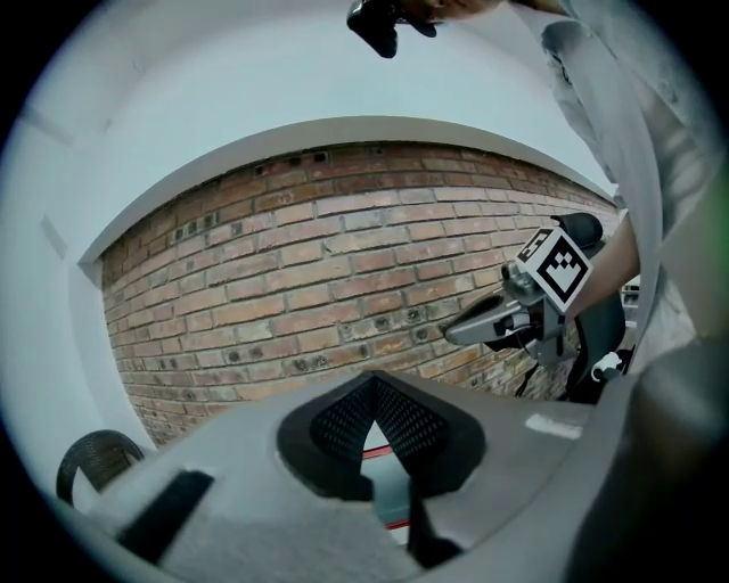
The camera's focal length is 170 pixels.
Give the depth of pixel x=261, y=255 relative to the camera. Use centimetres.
I'd say 42.1 cm.

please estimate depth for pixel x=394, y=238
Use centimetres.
The camera is 46.9 cm from pixel x=394, y=238.

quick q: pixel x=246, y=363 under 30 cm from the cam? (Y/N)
N

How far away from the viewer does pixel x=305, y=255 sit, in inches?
It's roughly 17.2 in from the lens.

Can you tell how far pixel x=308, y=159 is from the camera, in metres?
Depth: 0.432 m.

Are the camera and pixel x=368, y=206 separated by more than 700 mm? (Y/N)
N

